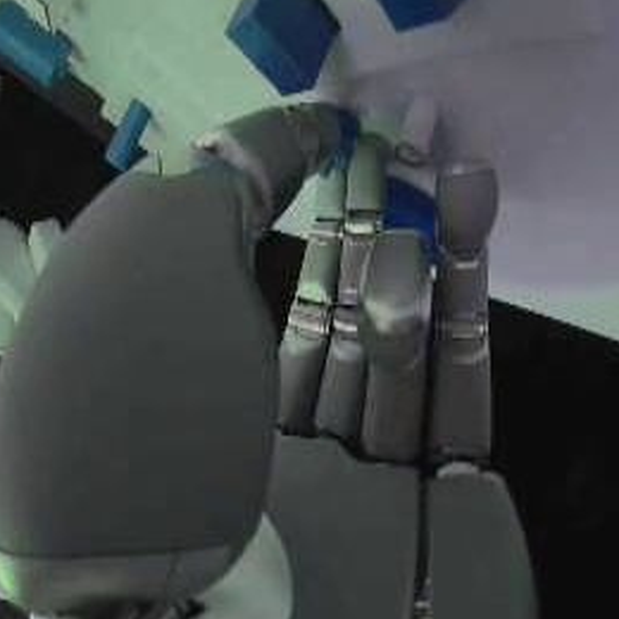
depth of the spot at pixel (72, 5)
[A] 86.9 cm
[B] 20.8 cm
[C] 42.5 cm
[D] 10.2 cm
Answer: [D]
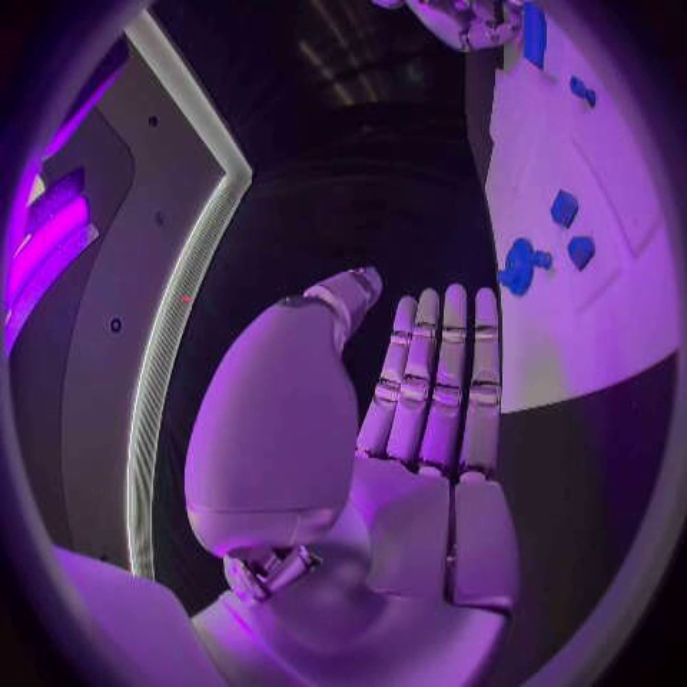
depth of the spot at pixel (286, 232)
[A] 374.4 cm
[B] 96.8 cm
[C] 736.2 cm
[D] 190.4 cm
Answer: [B]
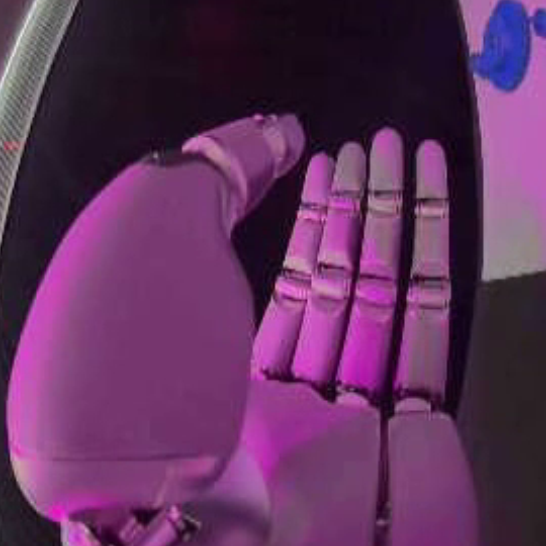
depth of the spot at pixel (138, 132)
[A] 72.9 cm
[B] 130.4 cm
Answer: [A]
